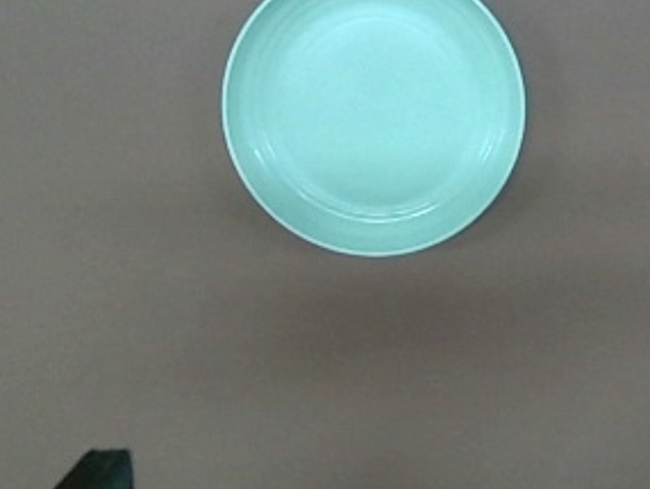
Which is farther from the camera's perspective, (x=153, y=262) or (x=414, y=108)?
(x=153, y=262)

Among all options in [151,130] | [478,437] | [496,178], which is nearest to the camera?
[496,178]

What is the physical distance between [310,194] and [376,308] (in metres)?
0.097

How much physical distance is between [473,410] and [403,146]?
0.670ft

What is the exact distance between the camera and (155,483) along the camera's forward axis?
0.702 metres

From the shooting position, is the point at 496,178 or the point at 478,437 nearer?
the point at 496,178

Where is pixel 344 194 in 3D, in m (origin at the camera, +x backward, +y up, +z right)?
(-0.606, 0.035, 0.014)

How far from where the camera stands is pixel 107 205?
638mm

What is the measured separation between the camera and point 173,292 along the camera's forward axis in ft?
2.140

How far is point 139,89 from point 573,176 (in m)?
0.301

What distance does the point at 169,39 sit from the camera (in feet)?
1.957

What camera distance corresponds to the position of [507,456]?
66.1cm

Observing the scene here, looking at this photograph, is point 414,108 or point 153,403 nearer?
point 414,108

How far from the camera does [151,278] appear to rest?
2.137 feet

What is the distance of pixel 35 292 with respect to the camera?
66.5 centimetres

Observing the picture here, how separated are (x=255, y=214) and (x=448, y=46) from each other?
0.584 ft

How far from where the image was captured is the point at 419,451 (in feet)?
2.192

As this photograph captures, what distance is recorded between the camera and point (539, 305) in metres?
0.622

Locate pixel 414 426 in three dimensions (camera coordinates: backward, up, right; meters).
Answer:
(-0.662, -0.132, 0.067)

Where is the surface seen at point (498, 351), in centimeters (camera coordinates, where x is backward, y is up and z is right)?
(-63.6, -7.6, 12.6)

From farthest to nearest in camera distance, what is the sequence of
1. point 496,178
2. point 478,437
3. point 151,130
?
point 478,437 > point 151,130 > point 496,178

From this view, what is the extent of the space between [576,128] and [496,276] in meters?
0.119

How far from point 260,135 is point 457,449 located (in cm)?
27.3
